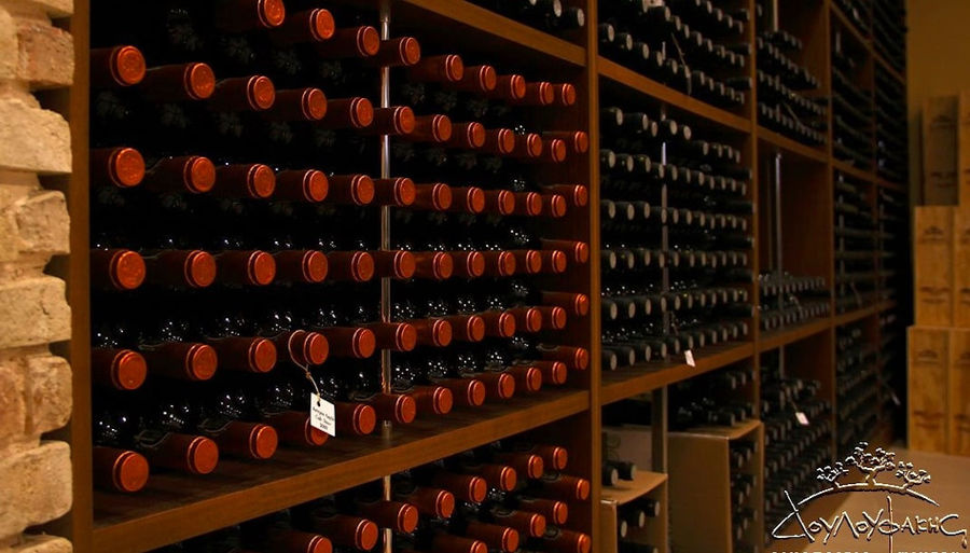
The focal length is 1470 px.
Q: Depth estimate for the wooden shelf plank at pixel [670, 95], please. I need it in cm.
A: 299.8
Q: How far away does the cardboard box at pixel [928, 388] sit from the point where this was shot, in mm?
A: 4924
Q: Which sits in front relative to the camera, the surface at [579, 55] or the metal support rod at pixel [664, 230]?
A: surface at [579, 55]
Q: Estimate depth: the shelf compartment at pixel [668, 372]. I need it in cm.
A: 296.8
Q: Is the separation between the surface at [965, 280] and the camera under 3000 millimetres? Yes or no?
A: No
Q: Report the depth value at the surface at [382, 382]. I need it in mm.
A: 2286
